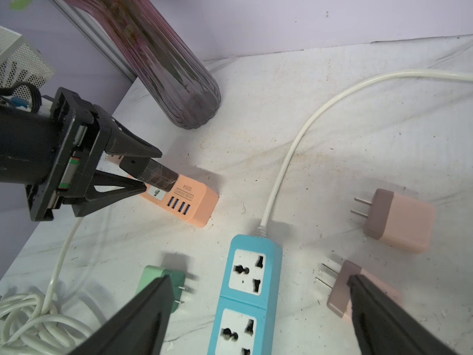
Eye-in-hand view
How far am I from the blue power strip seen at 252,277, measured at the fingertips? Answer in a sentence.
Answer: The straight-line distance between the gripper tips and the blue power strip seen at 252,277 is 101 millimetres.
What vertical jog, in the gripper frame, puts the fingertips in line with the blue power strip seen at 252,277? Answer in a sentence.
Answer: The gripper's vertical error to the blue power strip seen at 252,277, expressed in its own frame, is 77 millimetres down.
